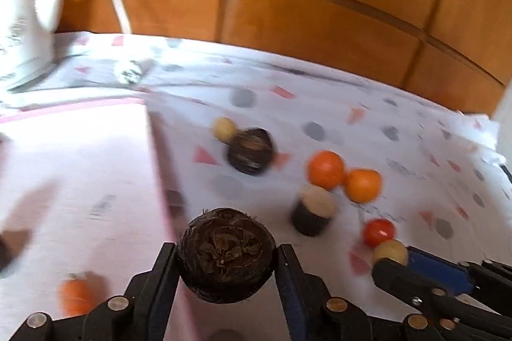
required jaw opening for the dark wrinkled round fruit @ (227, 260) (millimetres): 40
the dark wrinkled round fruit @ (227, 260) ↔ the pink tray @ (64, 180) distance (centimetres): 17.7
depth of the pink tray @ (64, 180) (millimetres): 213
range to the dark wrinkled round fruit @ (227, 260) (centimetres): 10.8
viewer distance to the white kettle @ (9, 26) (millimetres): 248
